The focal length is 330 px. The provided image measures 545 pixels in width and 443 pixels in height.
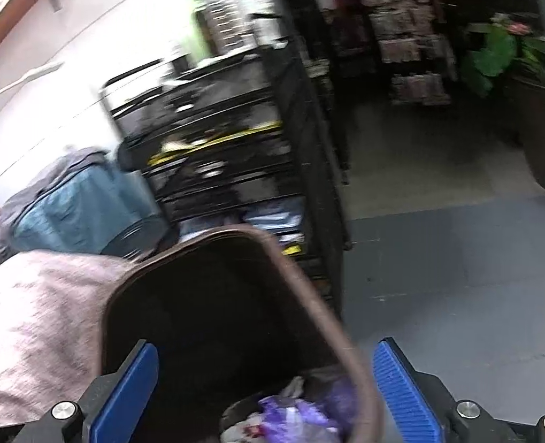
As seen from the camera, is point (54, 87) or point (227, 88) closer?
point (227, 88)

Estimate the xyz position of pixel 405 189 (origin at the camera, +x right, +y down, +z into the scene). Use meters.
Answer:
(0.661, -0.173, 1.546)

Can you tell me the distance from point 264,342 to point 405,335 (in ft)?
2.023

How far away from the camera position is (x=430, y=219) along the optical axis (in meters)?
1.286

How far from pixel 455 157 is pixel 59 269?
192.1 cm

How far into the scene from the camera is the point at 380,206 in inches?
58.70

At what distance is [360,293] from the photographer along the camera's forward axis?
1.078 metres

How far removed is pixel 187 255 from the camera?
1.202 ft

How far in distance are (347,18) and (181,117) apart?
2.682 meters

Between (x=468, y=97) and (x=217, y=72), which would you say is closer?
(x=217, y=72)

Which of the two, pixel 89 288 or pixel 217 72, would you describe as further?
pixel 217 72

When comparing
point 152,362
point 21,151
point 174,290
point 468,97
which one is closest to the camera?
point 152,362

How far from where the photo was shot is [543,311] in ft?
2.386

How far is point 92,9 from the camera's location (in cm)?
89.7

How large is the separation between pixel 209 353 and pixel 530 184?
1.618 metres

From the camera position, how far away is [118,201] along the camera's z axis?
3.729 feet

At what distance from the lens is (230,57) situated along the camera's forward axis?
0.516 meters

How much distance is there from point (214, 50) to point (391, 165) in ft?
4.808

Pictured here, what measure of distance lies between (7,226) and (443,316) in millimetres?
1340

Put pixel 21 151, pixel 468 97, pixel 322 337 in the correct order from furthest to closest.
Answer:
pixel 468 97 → pixel 21 151 → pixel 322 337

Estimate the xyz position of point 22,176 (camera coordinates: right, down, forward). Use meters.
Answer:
(-1.387, -0.295, 1.445)

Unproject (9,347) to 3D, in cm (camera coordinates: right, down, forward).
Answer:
(-26.0, 11.5, 22.9)

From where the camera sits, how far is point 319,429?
1.045 feet
